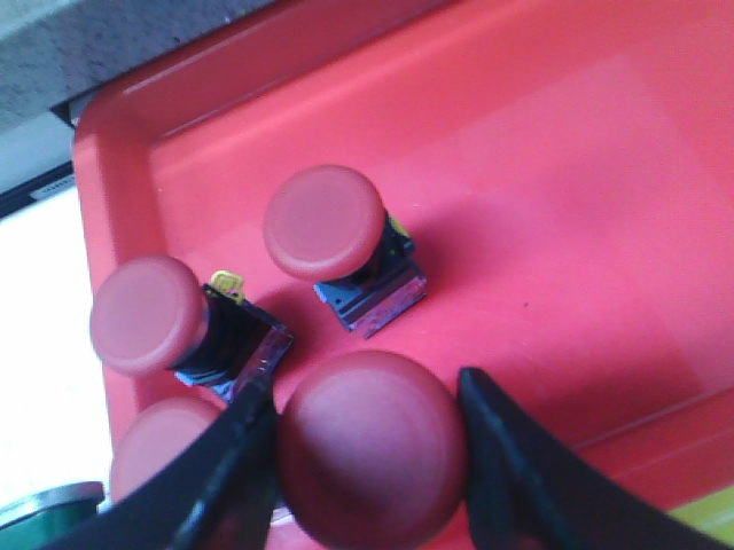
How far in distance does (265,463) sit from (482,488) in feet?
0.121

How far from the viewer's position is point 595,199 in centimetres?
23.1

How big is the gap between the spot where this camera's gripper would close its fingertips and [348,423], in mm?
13

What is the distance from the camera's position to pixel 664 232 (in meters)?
0.220

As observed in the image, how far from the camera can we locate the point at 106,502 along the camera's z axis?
6.88 inches

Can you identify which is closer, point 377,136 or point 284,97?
point 377,136

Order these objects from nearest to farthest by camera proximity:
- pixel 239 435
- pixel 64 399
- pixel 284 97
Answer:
1. pixel 239 435
2. pixel 64 399
3. pixel 284 97

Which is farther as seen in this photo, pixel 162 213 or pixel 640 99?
pixel 162 213

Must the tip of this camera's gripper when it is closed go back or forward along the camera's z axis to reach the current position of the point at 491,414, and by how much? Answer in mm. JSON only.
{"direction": "back", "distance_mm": 24}

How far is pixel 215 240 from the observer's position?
0.270m

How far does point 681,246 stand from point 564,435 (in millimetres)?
85

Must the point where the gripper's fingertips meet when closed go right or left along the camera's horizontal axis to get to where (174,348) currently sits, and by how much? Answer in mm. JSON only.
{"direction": "left", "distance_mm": 59}

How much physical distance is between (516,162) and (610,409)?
10.8 cm

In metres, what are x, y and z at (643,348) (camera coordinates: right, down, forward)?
(0.101, 0.031, 0.205)

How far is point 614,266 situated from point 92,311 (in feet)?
0.614

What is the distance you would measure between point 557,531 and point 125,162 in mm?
272

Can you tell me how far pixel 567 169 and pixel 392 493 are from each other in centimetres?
18.0

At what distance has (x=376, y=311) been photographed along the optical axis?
215mm

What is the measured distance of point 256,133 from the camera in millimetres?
288

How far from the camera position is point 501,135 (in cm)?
25.3

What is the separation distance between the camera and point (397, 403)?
10.5 cm

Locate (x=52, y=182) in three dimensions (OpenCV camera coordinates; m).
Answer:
(-0.171, -0.043, 0.313)

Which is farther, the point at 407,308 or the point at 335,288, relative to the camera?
the point at 407,308

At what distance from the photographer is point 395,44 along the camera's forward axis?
0.286m

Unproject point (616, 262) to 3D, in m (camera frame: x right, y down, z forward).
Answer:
(0.098, 0.000, 0.220)

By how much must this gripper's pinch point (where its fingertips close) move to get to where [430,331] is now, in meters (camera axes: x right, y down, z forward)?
(0.024, -0.004, 0.111)

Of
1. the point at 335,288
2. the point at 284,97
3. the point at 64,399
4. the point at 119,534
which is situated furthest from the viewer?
the point at 284,97
